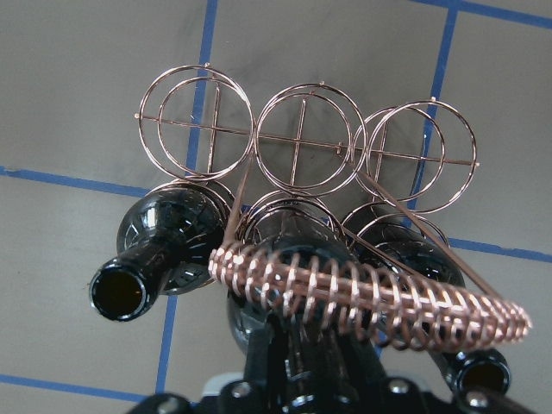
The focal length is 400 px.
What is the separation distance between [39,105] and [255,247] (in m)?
0.389

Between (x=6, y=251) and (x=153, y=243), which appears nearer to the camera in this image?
(x=153, y=243)

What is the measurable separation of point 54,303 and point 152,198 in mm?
261

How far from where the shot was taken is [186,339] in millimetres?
446

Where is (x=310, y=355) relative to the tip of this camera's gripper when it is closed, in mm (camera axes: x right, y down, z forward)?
(-1, -12, -32)

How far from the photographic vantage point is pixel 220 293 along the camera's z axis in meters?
0.438

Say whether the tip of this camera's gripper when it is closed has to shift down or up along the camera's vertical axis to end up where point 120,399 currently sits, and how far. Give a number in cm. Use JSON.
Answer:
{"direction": "down", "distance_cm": 16.5}

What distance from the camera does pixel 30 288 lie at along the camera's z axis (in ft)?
1.418

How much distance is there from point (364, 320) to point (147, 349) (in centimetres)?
40.3

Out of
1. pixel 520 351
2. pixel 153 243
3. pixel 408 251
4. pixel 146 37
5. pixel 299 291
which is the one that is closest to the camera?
pixel 299 291

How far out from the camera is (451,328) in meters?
0.105

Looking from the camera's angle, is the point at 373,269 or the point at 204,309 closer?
the point at 373,269

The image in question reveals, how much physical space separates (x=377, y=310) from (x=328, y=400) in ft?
0.091

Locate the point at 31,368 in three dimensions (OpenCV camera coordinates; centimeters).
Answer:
(-28.3, 18.6, 44.8)

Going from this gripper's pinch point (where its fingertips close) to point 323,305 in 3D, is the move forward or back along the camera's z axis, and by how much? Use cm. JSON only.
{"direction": "back", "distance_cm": 5.2}

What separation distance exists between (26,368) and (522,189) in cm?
58.4

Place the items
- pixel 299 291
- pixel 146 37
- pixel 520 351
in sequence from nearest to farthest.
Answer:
pixel 299 291 < pixel 146 37 < pixel 520 351

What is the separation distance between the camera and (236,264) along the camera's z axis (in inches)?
4.23

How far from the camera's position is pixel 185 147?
41.0 centimetres

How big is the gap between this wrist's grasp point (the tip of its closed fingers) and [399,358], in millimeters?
342

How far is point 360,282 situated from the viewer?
10.5cm

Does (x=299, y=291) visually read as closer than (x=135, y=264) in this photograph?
Yes

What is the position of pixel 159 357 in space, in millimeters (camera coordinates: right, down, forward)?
(-137, 173, 450)

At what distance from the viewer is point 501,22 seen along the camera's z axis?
39.6 cm

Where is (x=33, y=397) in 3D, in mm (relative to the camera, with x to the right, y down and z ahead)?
(-285, 222, 454)

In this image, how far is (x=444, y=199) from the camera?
0.426 metres

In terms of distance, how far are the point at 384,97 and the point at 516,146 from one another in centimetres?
15.0
